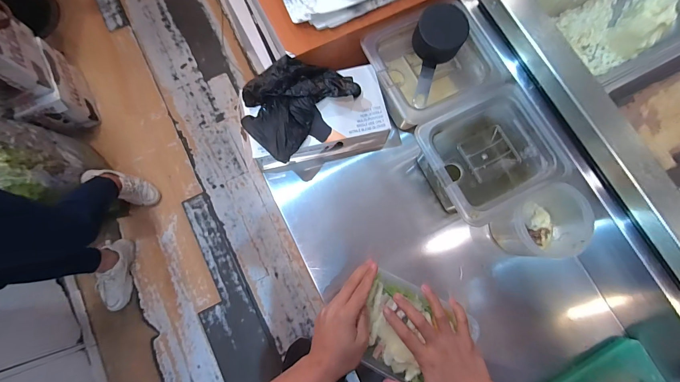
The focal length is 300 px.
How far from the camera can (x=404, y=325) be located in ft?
1.292

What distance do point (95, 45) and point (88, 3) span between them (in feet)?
0.773

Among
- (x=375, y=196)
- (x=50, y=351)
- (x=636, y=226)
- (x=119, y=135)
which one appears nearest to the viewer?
(x=636, y=226)

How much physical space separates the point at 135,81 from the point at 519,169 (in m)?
1.631

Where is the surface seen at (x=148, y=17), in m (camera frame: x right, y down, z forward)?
(-0.938, -0.856, 1.471)

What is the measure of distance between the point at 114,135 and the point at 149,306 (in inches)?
30.75

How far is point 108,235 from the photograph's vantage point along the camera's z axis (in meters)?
1.260

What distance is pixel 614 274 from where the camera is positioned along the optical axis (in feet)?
1.396

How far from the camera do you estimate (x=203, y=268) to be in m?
1.214

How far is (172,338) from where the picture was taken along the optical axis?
116.3 cm

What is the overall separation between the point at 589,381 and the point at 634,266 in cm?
18.0

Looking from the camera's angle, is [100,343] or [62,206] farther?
[100,343]

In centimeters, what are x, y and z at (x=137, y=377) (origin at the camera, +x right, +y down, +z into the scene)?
(-75.7, 69.8, 111.8)

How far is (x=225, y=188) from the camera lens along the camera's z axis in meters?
1.295

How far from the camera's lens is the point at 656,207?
1.114 feet

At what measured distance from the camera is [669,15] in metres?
0.445

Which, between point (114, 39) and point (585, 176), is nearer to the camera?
point (585, 176)

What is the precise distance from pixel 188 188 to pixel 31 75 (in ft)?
2.111

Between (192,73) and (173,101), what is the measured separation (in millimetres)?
163

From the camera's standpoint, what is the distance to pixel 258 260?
1.228 metres

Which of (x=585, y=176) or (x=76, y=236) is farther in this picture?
(x=76, y=236)

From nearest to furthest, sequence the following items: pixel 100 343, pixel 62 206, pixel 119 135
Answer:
1. pixel 62 206
2. pixel 100 343
3. pixel 119 135

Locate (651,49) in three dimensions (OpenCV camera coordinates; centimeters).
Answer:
(48.0, -21.8, 46.2)
